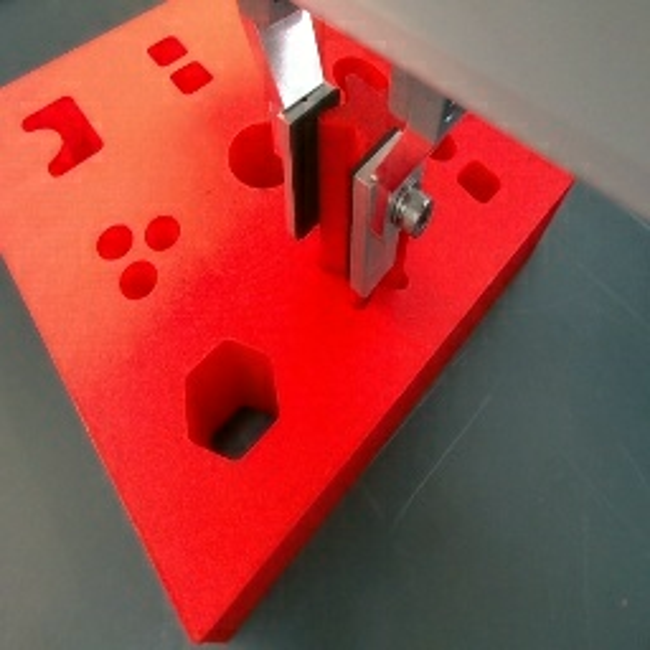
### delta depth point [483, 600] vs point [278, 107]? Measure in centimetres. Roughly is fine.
4 centimetres

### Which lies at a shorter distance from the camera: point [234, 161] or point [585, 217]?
point [234, 161]

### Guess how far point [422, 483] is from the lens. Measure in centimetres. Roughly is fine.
19 centimetres

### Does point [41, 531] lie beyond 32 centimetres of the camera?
no

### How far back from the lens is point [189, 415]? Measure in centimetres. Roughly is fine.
15 centimetres

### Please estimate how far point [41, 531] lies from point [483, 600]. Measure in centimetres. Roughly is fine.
20 centimetres

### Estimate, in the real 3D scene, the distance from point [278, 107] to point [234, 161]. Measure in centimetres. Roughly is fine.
8 centimetres

